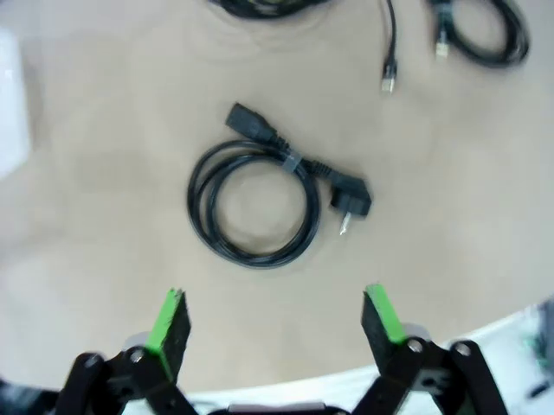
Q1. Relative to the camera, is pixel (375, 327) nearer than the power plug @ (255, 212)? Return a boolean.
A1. True

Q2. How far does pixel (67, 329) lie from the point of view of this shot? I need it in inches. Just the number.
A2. 13.7

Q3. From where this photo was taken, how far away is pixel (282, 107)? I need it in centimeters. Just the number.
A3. 28.0

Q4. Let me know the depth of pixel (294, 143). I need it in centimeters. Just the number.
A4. 28.8

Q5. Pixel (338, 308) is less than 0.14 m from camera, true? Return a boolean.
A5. False

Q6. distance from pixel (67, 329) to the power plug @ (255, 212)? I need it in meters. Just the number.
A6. 0.317

